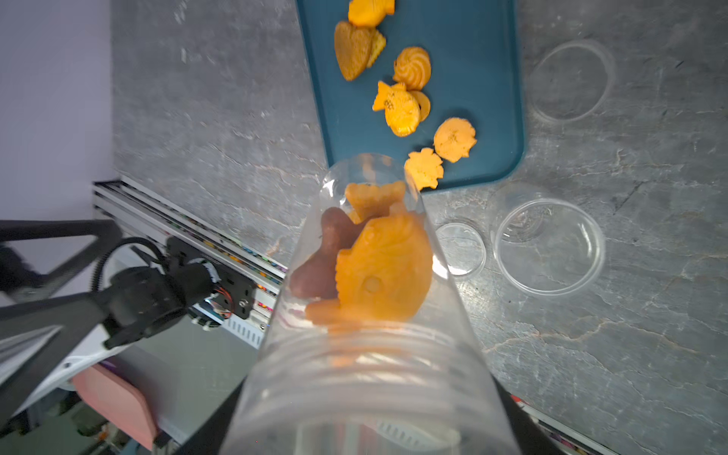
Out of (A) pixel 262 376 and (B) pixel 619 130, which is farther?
(B) pixel 619 130

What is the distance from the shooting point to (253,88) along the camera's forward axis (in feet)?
1.169

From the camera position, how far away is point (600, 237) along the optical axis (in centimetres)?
26.0

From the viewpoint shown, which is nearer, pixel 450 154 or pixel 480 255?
pixel 450 154

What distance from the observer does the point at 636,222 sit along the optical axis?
24.9 centimetres

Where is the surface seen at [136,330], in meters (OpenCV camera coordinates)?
(-0.284, 0.126, 0.315)

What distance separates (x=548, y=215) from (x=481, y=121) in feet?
0.383

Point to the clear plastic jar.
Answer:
(366,355)

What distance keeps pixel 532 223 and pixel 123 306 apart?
1.579ft

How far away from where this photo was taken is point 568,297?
28.1 cm

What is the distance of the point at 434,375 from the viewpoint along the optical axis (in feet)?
0.217

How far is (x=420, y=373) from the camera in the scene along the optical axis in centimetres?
6.6

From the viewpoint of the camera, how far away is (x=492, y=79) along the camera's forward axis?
0.855 ft

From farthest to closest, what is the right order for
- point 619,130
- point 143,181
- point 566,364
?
point 143,181
point 566,364
point 619,130

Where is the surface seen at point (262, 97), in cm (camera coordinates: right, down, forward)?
(-14.4, -16.0, 35.4)

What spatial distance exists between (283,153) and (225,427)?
0.341 m

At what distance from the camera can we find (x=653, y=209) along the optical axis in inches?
9.55

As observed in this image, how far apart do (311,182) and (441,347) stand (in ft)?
1.017
